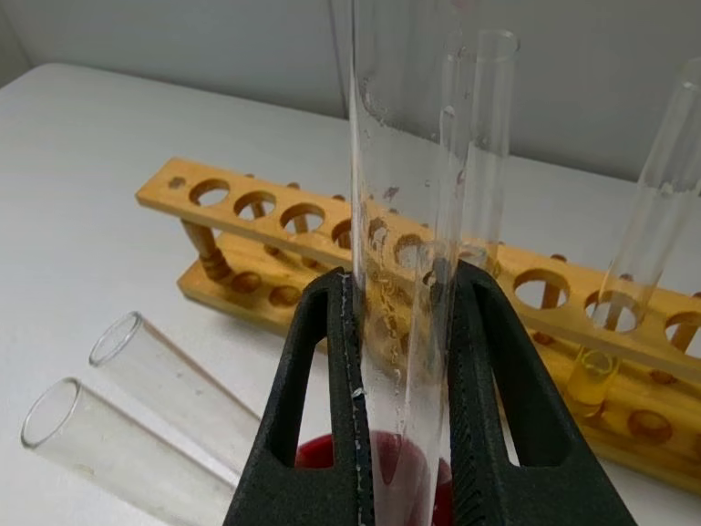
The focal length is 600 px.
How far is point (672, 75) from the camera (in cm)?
35.5
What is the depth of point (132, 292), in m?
0.399
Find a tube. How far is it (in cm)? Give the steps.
Position in the image: (79, 432)
Endpoints: (112, 494), (147, 428)
Size in pixels = √((147 - 112)² + (494 - 428)²) = 75 px
True size ≈ 1.8 cm
Depth = focal length · true size / size in pixels = 600 · 1.8 / 75 = 14.4 cm
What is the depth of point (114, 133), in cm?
54.3
